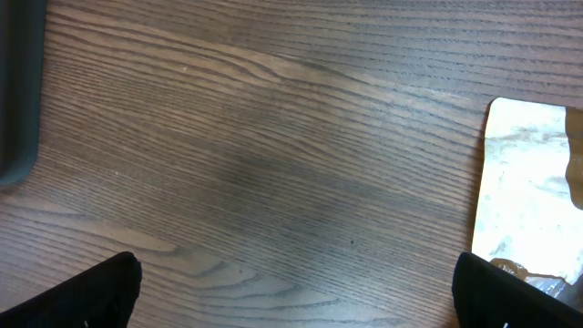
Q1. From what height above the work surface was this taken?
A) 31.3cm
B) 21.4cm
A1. B

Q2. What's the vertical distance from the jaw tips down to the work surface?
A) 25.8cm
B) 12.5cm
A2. B

